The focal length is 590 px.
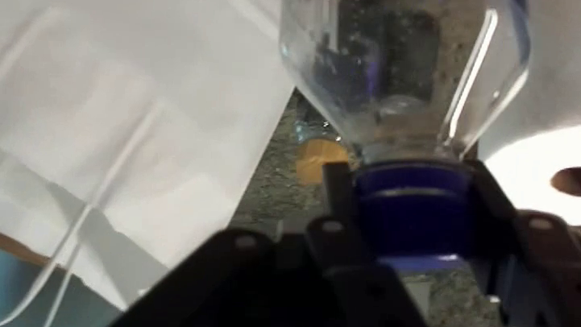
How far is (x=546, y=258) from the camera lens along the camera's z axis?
11.5 centimetres

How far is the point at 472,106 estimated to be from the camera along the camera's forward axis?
16.0 centimetres

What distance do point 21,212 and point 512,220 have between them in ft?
1.030

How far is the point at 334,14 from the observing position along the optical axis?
16.7cm

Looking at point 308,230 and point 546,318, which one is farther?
point 308,230

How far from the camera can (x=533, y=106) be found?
363mm

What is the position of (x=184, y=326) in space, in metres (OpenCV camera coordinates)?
(-0.017, 0.026, 0.096)

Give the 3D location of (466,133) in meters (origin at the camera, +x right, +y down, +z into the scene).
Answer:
(0.049, -0.008, 0.162)

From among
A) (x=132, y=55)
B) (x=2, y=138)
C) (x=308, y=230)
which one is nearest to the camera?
(x=308, y=230)

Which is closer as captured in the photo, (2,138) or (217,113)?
(2,138)

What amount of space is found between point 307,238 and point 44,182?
0.264 m

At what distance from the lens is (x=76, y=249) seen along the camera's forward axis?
1.180 feet

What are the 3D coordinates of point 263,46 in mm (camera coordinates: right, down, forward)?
(-19, -83, 414)

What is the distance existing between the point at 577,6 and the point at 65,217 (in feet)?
1.154

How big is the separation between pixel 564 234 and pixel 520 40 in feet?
0.204

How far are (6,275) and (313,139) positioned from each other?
87.80 inches

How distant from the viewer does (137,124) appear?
33.4cm

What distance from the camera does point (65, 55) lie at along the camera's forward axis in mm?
316

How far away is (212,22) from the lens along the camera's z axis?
0.391 m

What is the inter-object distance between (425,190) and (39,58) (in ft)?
0.774

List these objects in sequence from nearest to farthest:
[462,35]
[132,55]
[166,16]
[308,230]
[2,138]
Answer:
[308,230]
[462,35]
[2,138]
[132,55]
[166,16]

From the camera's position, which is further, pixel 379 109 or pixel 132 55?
pixel 132 55

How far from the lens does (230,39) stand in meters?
0.397
